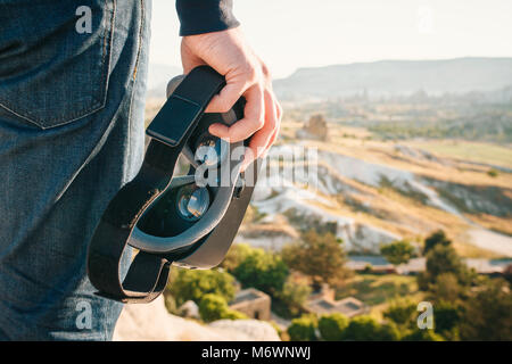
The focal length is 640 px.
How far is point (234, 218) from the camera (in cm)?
75.8
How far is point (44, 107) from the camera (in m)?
0.613
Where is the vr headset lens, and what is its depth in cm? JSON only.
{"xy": [192, 201], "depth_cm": 70.4}
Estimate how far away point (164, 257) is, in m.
0.687
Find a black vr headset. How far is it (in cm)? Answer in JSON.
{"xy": [174, 200], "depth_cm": 71.1}
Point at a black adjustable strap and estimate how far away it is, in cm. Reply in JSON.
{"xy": [147, 191], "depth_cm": 61.0}
